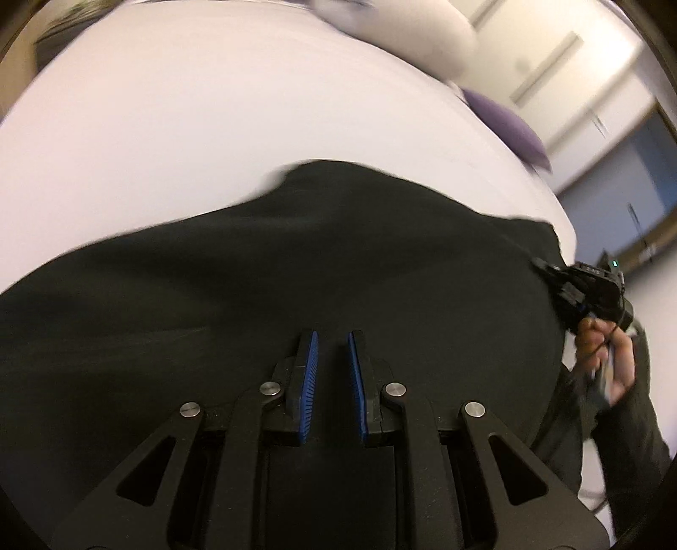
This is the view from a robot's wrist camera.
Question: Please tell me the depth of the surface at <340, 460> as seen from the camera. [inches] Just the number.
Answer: 3.8

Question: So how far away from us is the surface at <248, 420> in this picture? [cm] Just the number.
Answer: 6.1

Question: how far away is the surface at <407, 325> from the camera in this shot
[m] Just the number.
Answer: 0.147

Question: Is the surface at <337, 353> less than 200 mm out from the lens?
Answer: Yep.

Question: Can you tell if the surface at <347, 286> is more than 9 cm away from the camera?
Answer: Yep.

